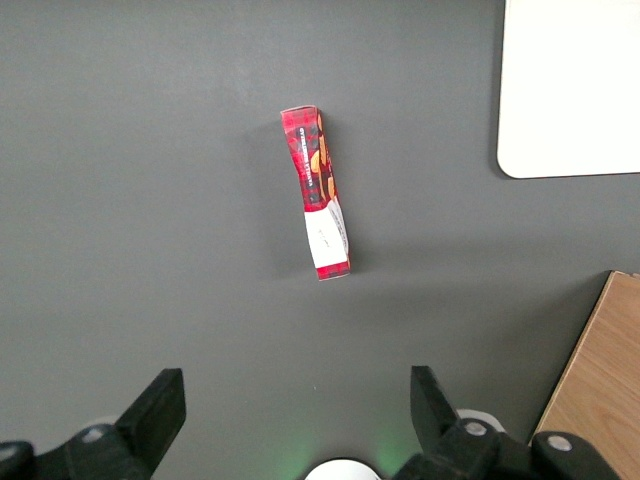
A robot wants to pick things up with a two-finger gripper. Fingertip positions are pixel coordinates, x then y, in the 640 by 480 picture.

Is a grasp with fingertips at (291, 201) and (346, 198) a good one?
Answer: Yes

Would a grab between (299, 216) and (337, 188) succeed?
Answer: Yes

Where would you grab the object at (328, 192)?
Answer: [[296, 199], [337, 190]]

